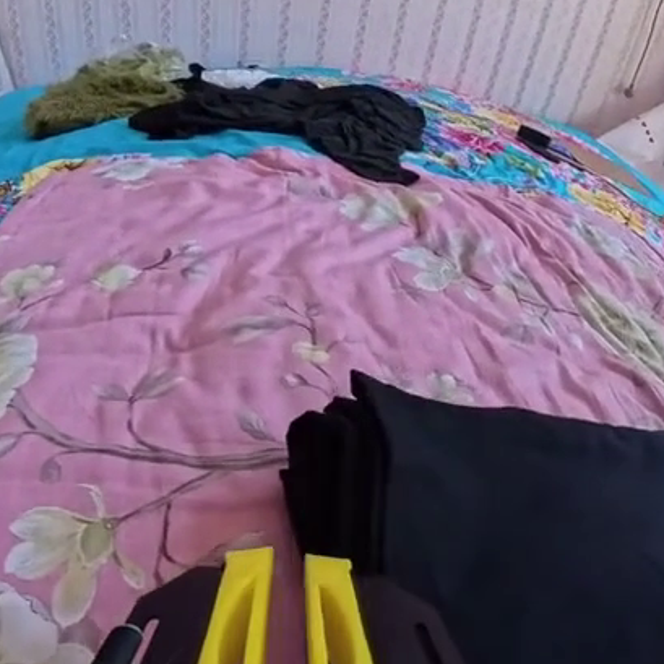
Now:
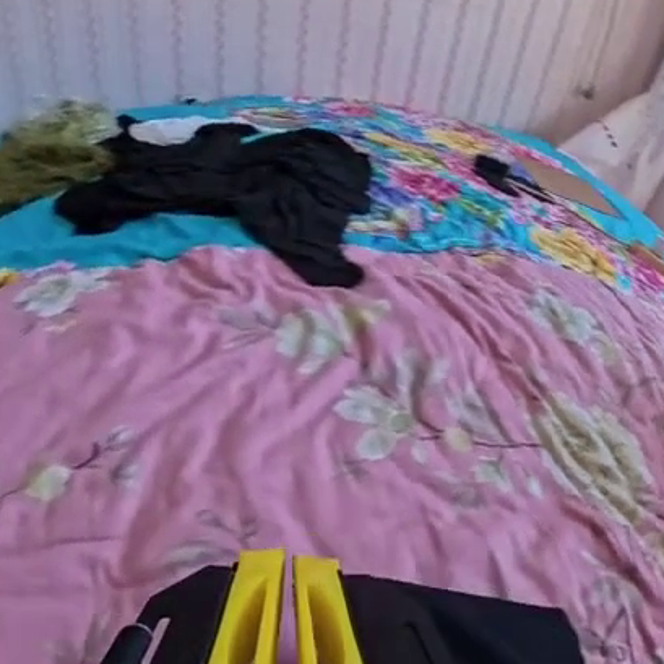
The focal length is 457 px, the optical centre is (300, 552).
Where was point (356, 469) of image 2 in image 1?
[413, 293]
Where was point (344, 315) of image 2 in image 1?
[401, 201]
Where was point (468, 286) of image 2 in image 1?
[511, 203]
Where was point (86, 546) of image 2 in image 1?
[148, 318]
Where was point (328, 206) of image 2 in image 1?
[385, 139]
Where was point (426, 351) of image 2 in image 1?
[475, 232]
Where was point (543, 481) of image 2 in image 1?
[584, 339]
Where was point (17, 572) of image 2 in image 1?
[72, 337]
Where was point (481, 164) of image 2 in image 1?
[524, 134]
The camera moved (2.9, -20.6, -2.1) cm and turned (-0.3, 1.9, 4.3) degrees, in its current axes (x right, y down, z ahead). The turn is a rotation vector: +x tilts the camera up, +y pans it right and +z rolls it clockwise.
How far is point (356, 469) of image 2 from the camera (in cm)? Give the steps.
Match in image 1: (413, 293)
Lens distortion: too large to triangulate
Depth by eye ≈ 47.0 cm
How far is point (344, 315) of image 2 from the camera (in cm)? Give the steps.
Match in image 1: (401, 201)
Lens distortion: too large to triangulate
Depth by eye ≈ 56.7 cm
